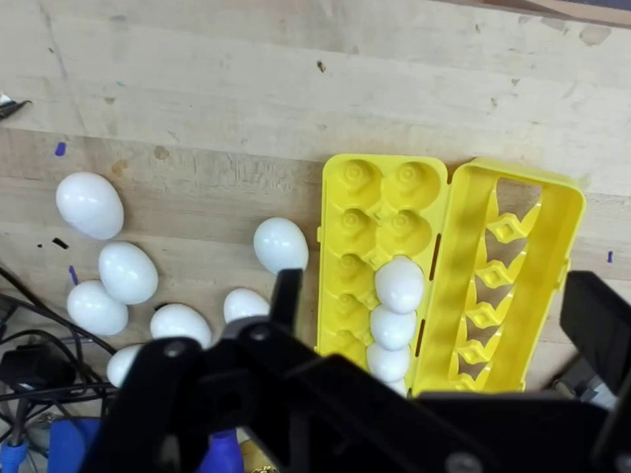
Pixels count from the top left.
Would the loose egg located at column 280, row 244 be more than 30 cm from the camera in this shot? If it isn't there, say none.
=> Yes
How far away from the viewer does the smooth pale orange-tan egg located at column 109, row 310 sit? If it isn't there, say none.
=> none
